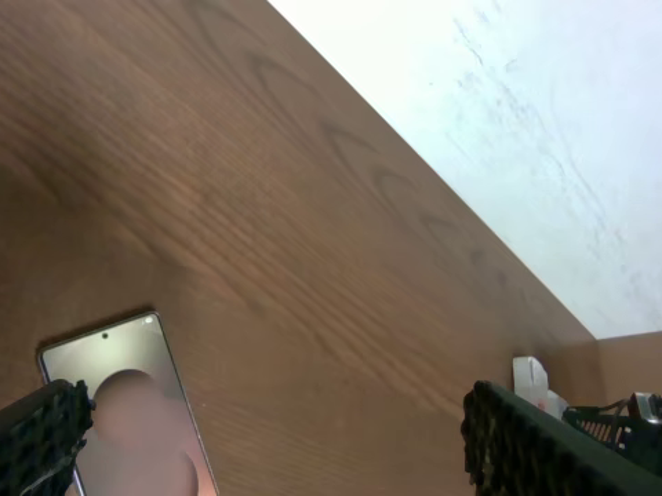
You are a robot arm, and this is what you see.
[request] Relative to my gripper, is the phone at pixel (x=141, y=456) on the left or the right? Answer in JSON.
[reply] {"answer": "left"}
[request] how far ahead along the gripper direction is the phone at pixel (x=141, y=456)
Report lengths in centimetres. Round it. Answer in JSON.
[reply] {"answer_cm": 12}
